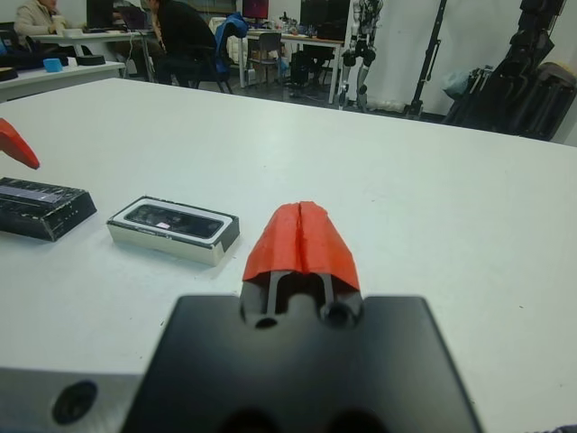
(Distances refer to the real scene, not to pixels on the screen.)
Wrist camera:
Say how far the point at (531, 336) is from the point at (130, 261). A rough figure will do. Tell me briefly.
13 inches
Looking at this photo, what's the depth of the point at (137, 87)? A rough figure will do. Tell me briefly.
Maybe 29 inches.
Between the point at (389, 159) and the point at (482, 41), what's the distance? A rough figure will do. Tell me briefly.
Straight line: 131 inches.
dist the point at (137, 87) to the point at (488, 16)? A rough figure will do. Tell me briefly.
Just about 133 inches.
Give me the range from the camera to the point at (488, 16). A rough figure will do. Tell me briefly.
100 inches from the camera.
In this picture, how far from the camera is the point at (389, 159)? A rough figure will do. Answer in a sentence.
It's 17 inches away.
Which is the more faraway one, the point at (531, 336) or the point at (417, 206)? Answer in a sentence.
I'd go with the point at (417, 206).
